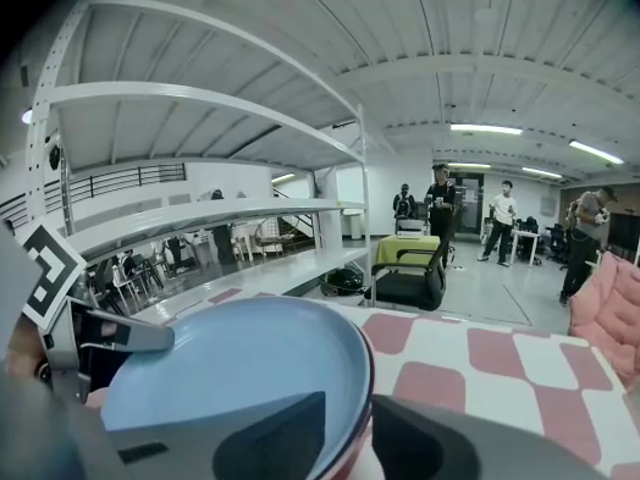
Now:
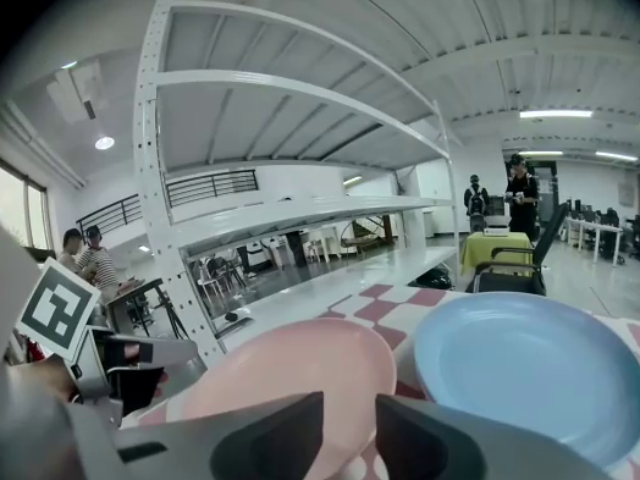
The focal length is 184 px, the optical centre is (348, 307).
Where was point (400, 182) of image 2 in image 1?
[317, 183]
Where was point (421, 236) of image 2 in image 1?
[337, 237]
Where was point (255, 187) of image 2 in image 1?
[183, 177]
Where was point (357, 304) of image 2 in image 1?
[196, 310]
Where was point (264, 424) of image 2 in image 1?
on the gripper
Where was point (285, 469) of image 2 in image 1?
on the gripper
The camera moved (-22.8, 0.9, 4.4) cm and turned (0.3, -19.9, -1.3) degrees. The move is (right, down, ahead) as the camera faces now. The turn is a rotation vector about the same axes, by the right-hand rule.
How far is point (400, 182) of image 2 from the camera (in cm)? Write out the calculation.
In image 1: (317, 183)
Lens distortion: too large to triangulate
Depth ~ 164.2 cm
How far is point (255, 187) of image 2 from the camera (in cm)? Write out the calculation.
In image 1: (183, 177)
Lens distortion: too large to triangulate
Depth ~ 501.5 cm
